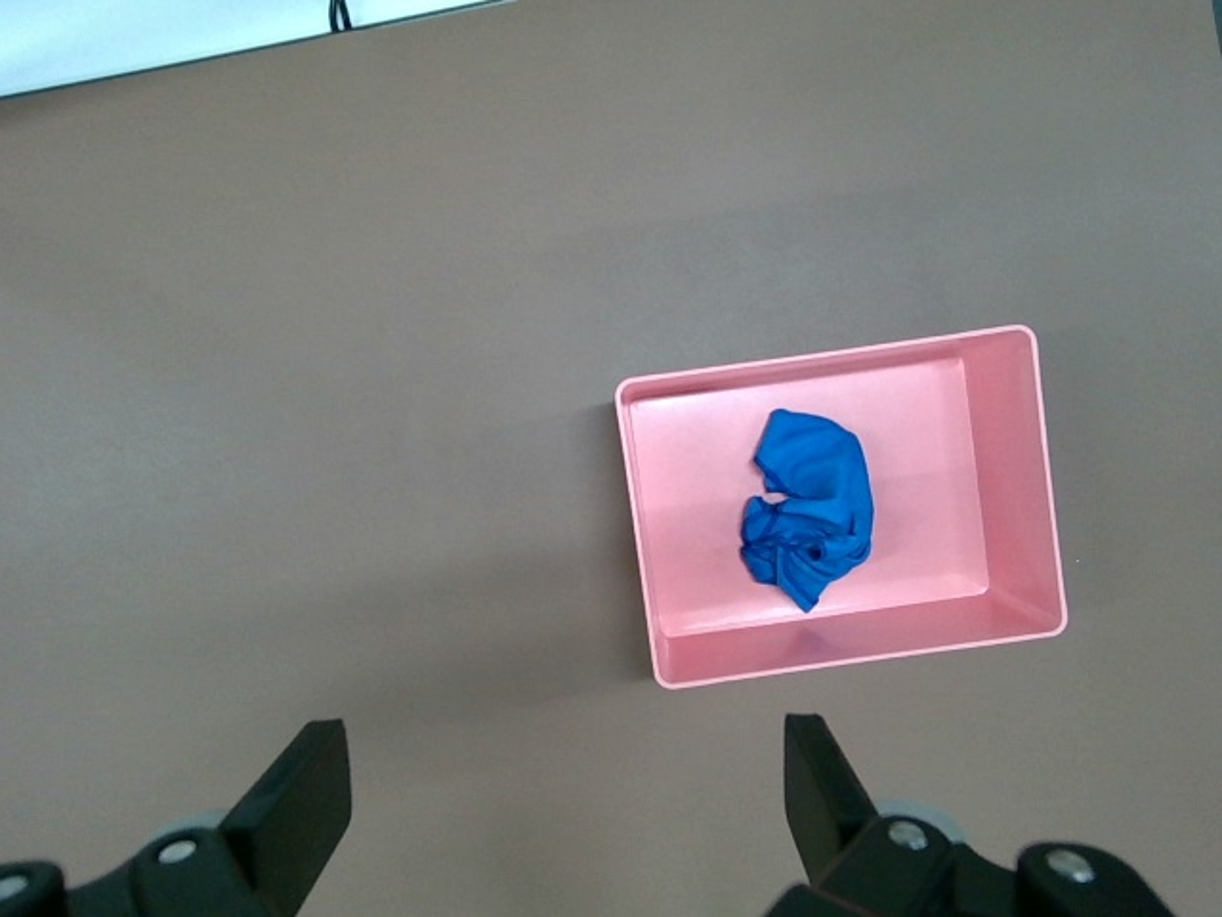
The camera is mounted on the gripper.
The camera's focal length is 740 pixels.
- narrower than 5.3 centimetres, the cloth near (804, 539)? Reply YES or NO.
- NO
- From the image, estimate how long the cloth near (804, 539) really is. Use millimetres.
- about 159 millimetres
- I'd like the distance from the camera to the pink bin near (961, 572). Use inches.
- about 26.1 inches
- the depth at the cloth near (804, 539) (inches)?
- about 24.6 inches
